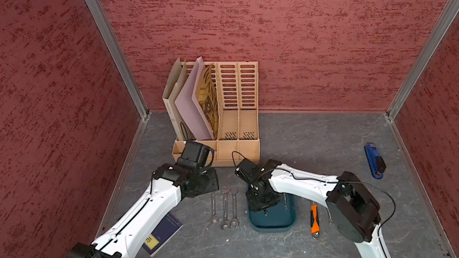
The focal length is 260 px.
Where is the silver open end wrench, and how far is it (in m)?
(235, 221), 0.897 m
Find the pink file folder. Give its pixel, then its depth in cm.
(189, 110), 93.4 cm
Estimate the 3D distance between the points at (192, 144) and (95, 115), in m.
0.477
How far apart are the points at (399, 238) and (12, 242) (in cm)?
107.7
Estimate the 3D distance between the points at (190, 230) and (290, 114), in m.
0.674
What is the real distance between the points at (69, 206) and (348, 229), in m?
0.787
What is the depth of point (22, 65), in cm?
62.0
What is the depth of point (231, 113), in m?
1.231
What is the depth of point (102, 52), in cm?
94.3
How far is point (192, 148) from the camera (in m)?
0.653
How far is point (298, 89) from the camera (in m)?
1.167
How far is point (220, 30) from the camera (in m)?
0.947
